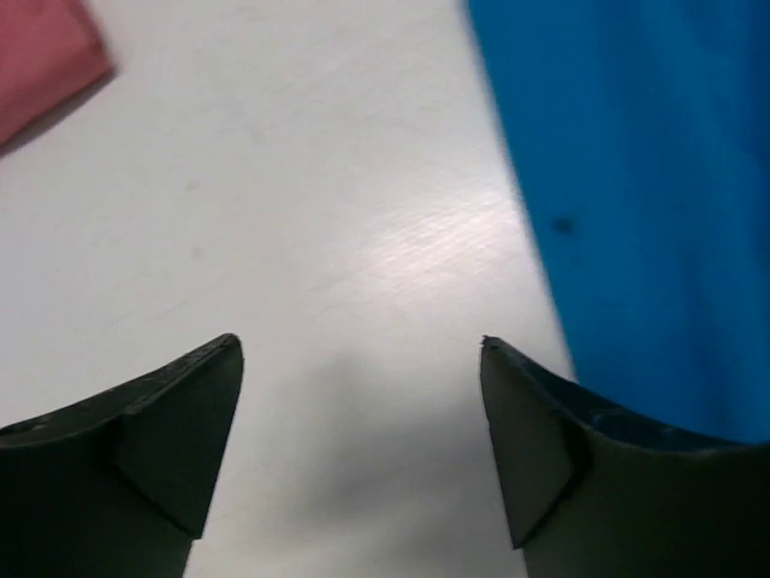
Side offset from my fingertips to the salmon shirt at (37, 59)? 165 mm to the left
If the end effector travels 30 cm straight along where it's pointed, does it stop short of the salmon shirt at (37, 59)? no
